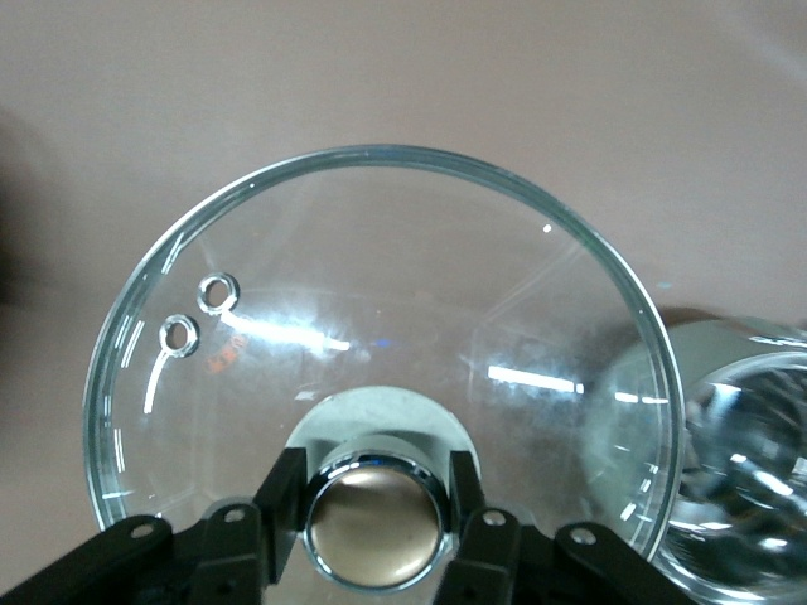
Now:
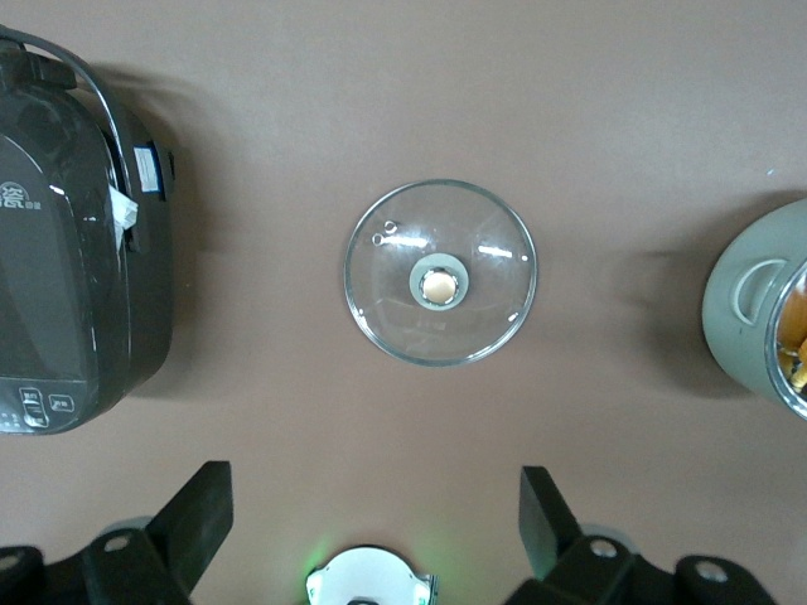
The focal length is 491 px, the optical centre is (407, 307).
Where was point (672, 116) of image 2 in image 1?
hidden
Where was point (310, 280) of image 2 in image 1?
hidden
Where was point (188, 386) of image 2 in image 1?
out of view
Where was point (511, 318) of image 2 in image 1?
hidden
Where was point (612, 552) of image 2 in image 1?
on the gripper
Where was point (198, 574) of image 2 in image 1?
on the gripper
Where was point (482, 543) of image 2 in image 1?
out of view
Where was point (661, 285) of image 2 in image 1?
hidden
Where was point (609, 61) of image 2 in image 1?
[488, 140]
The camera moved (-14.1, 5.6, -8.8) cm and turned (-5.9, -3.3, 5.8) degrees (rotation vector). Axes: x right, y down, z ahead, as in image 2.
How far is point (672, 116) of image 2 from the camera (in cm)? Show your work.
Match in image 1: hidden, so can't triangulate
Depth by eye ≈ 56.1 cm
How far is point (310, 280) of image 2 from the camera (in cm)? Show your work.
Match in image 1: hidden, so can't triangulate
Depth by eye ≈ 62.8 cm
